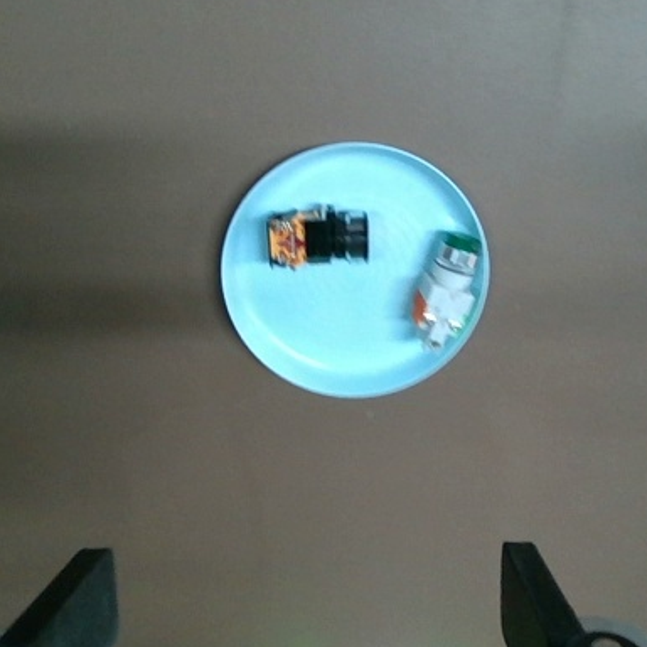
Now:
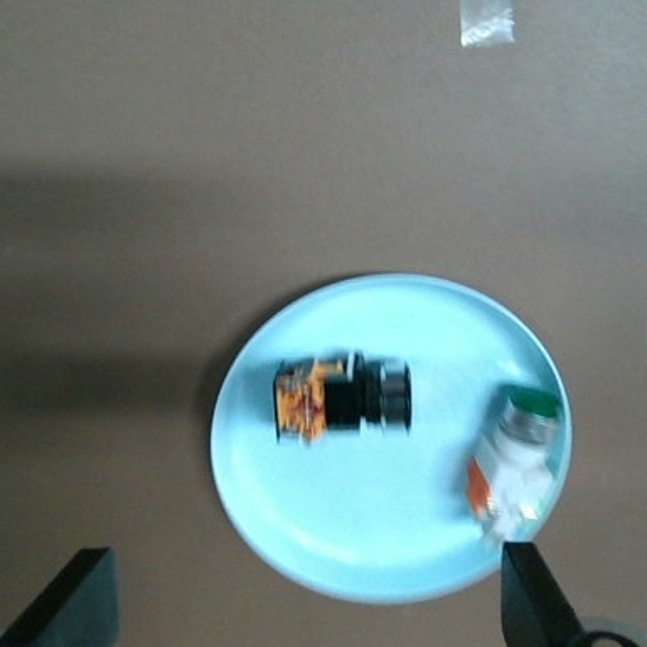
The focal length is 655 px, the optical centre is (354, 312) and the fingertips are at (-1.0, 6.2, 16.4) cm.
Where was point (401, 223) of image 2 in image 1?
[361, 105]
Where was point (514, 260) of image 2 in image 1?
[446, 134]
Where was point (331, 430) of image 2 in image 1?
[309, 260]
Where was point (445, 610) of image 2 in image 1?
[396, 409]
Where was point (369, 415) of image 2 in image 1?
[337, 250]
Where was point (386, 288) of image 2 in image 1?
[350, 155]
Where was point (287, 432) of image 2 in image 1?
[277, 260]
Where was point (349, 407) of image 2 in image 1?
[322, 242]
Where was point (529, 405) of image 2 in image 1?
[457, 243]
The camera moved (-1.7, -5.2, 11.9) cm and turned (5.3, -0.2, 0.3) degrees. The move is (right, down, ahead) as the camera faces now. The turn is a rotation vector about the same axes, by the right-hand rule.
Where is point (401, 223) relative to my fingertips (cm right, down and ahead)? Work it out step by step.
Match in image 1: (361, 105)
Lens distortion: small
Corrected for the turn = (361, 105) rotated by (-5.3, 0.2, -0.3) degrees = (362, 170)
Parallax in y = 170 − 223 = -53 px
Pixels from centre = 170 − 312 = -142 px
Depth = (focal length × move down − pixels from centre × move ahead) / parallax = (655 × (-5.2) − (-142) × 11.9) / (-53) = (-3406 − (-1689.8)) / (-53) = -1716.2 / (-53) = 32.4 cm
Right of the camera = (x − centre x) × depth / focal length = (401 − 354) × 32.4 / 655 = 2.3 cm
Down from the camera = (y − centre y) × depth / focal length = (223 − 312) × 32.4 / 655 = -4.4 cm
From the fingertips = (right, down, depth) − fingertips = (2.3, -4.4, 32.4) − (-1.0, 6.2, 16.4) = (3.3, -10.6, 16.0) cm
Between the fingers? no
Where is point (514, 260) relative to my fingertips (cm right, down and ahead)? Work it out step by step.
Match in image 1: (446, 134)
Lens distortion: small
Corrected for the turn = (446, 134) rotated by (-5.3, 0.2, -0.3) degrees = (446, 197)
Parallax in x = 446 − 514 = -68 px
Pixels from centre = 446 − 354 = 92 px
Depth = (focal length × move right − pixels from centre × move ahead) / parallax = (655 × (-1.7) − 92 × 11.9) / (-68) = (-1113.5 − 1094.8) / (-68) = -2208.3 / (-68) = 32.5 cm
Right of the camera = (x − centre x) × depth / focal length = (514 − 354) × 32.5 / 655 = 7.9 cm
Down from the camera = (y − centre y) × depth / focal length = (260 − 312) × 32.5 / 655 = -2.6 cm
From the fingertips = (right, down, depth) − fingertips = (7.9, -2.6, 32.5) − (-1.0, 6.2, 16.4) = (8.9, -8.8, 16.1) cm
Between the fingers? no
